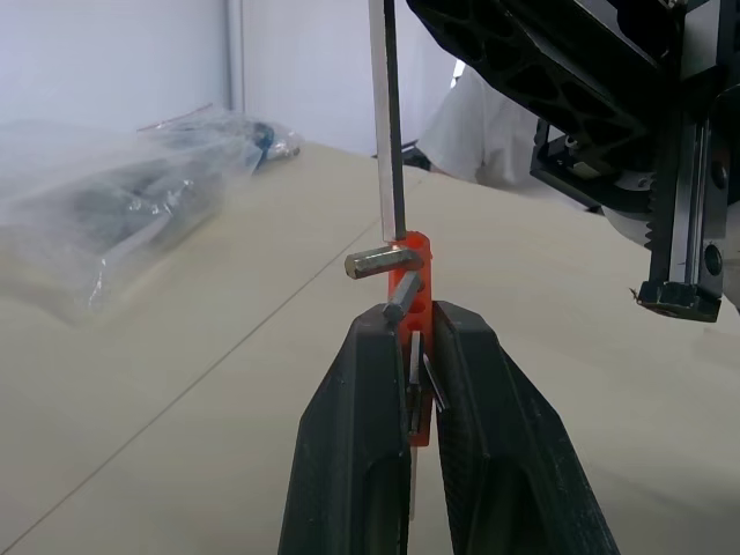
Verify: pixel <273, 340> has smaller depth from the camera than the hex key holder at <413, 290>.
no

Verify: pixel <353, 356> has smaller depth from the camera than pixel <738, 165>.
yes

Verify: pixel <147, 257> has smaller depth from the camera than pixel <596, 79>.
no

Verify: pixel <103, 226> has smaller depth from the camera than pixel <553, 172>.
no

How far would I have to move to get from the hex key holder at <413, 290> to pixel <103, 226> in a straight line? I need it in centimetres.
36.8 cm

